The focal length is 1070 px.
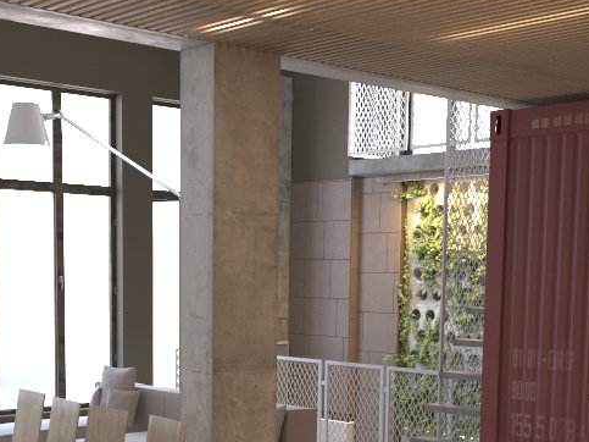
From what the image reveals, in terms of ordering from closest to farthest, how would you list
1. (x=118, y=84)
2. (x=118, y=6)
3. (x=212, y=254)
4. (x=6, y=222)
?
(x=118, y=6) → (x=212, y=254) → (x=6, y=222) → (x=118, y=84)

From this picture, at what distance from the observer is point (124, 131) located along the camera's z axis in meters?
14.6

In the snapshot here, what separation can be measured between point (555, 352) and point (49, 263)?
25.5 feet

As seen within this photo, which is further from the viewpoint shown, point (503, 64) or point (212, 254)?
point (503, 64)

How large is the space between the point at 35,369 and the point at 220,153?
26.5 ft

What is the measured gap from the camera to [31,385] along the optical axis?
13.6 meters

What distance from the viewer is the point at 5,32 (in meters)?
13.4

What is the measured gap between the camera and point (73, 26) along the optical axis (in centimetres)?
614

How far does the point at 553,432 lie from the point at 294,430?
2087 millimetres

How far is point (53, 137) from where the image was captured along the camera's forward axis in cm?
1401

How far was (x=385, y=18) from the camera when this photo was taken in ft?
19.5

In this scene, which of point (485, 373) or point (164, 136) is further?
point (164, 136)

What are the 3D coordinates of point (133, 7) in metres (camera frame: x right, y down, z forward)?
(-0.83, -1.07, 5.73)

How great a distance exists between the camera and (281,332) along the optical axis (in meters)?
14.6

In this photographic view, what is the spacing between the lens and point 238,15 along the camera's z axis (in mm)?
5875

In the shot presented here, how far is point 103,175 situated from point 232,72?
822cm

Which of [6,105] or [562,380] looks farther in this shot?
[6,105]

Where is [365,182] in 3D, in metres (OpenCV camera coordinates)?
(0.90, -0.46, 13.96)

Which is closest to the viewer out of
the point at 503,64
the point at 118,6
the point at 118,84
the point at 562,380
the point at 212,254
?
the point at 118,6

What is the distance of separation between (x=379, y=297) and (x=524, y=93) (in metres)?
5.79

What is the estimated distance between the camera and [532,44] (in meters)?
6.56

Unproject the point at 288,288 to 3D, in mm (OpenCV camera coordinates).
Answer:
(-84, 932, 14743)

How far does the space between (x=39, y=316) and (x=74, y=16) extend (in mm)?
8463
